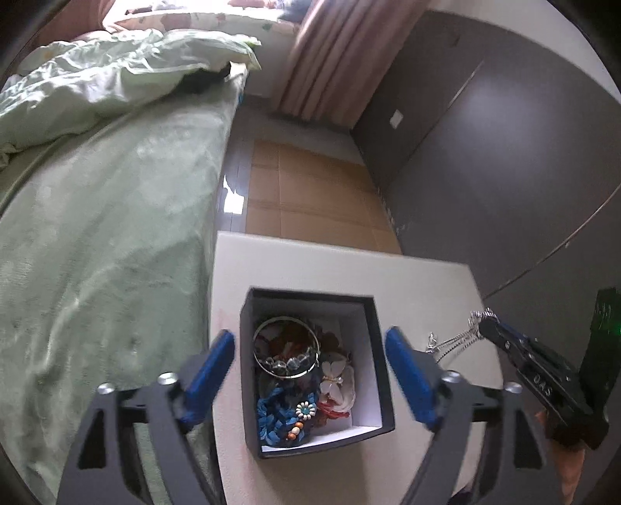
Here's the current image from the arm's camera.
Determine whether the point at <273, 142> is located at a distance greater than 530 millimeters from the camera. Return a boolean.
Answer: true
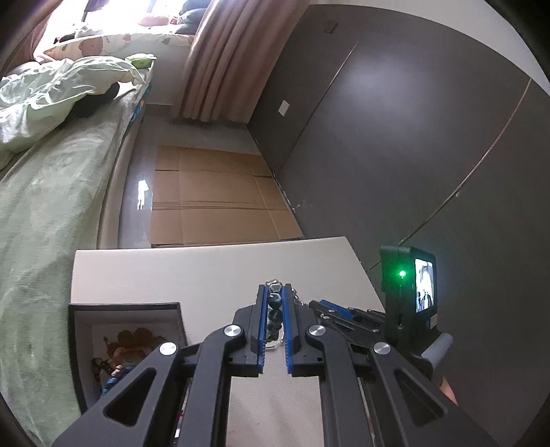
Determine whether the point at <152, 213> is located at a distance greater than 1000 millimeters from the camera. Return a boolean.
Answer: false
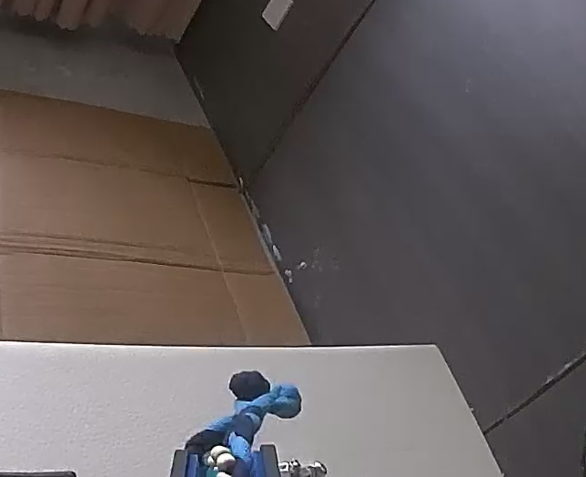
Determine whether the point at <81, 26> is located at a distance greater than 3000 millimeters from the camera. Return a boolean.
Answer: false
